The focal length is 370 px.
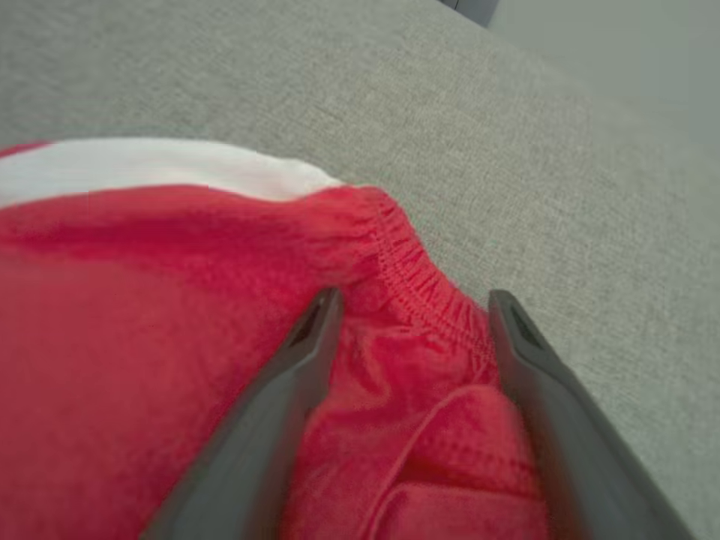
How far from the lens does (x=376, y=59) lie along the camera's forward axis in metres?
0.162

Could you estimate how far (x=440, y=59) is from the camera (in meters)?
0.167

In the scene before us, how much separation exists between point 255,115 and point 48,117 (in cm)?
6.5

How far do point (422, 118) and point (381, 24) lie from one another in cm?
5.8

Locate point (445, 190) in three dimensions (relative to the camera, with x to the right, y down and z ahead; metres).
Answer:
(0.033, -0.030, 0.138)

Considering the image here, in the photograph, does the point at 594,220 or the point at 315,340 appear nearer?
the point at 315,340

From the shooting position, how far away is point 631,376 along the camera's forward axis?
120mm

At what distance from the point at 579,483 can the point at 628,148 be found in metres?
0.171

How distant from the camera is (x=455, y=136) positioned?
0.495 ft

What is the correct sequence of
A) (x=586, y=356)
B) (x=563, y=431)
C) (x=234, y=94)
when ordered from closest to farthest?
1. (x=563, y=431)
2. (x=586, y=356)
3. (x=234, y=94)

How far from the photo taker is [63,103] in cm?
13.0

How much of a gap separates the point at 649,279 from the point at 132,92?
0.205 m

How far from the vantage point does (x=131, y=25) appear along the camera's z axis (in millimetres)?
147

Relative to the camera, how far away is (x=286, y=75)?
0.149 m

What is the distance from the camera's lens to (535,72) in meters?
0.174

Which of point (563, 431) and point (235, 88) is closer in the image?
point (563, 431)

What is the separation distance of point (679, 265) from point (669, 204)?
0.105 ft

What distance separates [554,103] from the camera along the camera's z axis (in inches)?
6.62

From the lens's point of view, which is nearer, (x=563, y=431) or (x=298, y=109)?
(x=563, y=431)

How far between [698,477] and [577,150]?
0.135 metres

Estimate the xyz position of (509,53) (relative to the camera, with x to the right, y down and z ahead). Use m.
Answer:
(0.074, -0.108, 0.176)

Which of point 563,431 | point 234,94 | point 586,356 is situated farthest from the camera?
point 234,94

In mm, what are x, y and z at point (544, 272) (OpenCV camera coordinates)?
(68, 1, 130)
